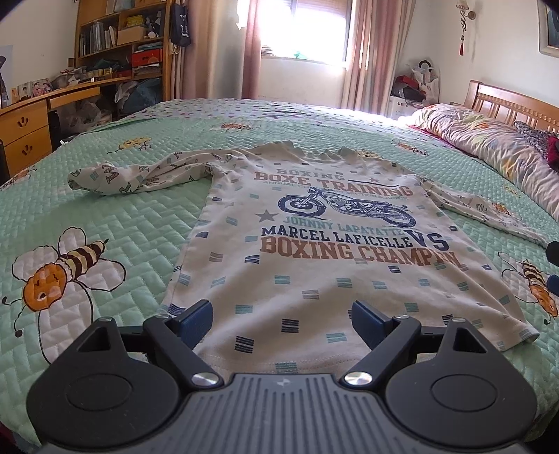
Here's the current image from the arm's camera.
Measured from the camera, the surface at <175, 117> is 82.5 centimetres away.
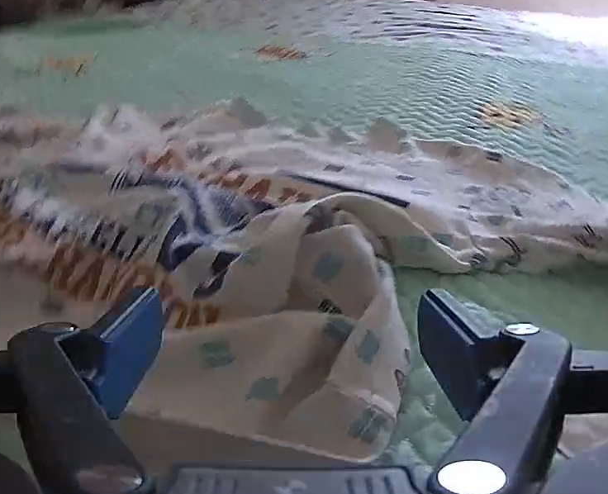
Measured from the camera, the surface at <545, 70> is 81.7 centimetres away.
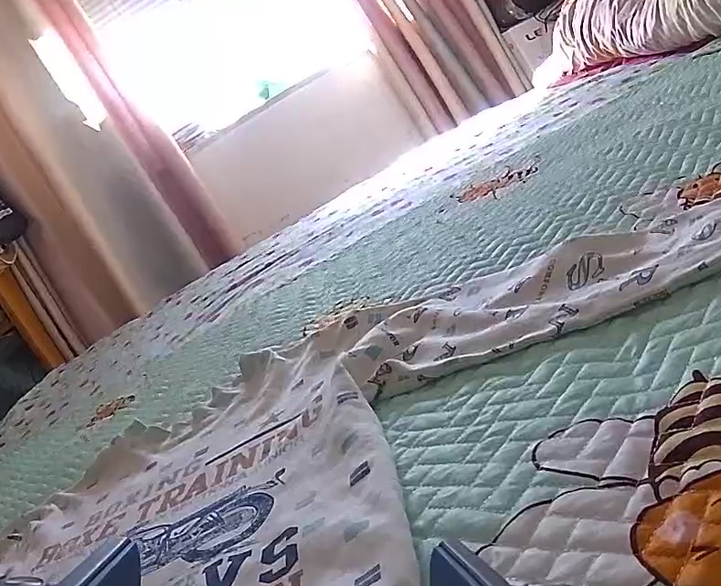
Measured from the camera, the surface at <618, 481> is 22.8 centimetres away.
